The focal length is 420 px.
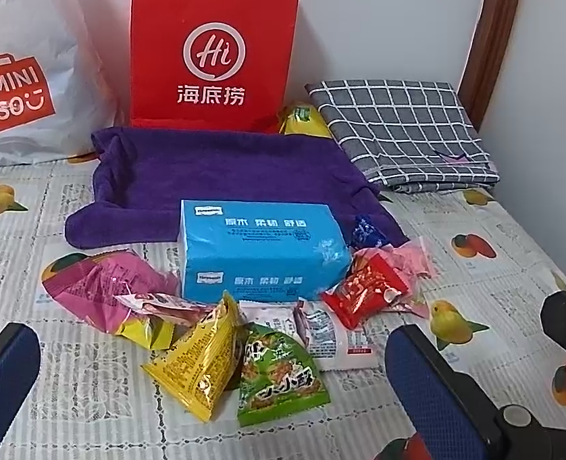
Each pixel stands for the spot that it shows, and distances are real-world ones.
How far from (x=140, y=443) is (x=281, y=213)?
250 millimetres

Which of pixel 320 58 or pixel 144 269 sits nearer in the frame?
pixel 144 269

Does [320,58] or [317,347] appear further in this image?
[320,58]

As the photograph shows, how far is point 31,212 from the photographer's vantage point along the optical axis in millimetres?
421

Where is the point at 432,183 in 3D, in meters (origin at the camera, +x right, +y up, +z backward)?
(0.243, 0.071, -0.638)

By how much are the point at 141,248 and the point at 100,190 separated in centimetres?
8.2

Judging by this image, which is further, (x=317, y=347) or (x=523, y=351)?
(x=523, y=351)

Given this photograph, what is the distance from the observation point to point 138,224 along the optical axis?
1.349ft

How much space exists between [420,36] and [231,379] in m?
0.719

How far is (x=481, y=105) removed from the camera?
0.816m

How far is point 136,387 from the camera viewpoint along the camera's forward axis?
0.949 feet

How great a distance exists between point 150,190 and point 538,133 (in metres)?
0.724

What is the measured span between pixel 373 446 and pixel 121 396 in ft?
0.649

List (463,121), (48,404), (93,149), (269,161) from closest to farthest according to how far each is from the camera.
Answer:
(48,404) < (93,149) < (269,161) < (463,121)

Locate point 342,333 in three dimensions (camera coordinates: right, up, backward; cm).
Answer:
(5.3, -8.9, -35.3)

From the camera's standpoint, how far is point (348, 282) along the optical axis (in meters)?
0.380

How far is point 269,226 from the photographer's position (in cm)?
39.1

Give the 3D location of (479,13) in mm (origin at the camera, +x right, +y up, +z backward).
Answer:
(439, 442, -729)

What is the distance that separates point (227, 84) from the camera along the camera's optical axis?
55.6cm

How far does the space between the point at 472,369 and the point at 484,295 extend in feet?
0.415

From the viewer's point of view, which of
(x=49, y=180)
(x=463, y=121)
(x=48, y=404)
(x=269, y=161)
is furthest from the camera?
(x=463, y=121)

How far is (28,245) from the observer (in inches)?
14.99

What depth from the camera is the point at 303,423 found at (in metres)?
0.298
